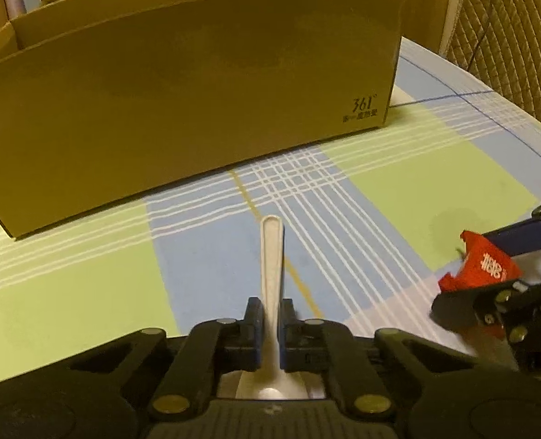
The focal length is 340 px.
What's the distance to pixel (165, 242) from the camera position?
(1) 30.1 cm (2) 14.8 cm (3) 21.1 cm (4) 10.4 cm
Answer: 3
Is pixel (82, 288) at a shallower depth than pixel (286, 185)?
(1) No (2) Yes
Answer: 2
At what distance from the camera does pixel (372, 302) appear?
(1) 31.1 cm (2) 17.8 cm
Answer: 2
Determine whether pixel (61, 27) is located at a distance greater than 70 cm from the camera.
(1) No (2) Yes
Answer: 1
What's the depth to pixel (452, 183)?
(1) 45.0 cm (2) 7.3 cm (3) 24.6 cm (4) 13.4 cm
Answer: 3
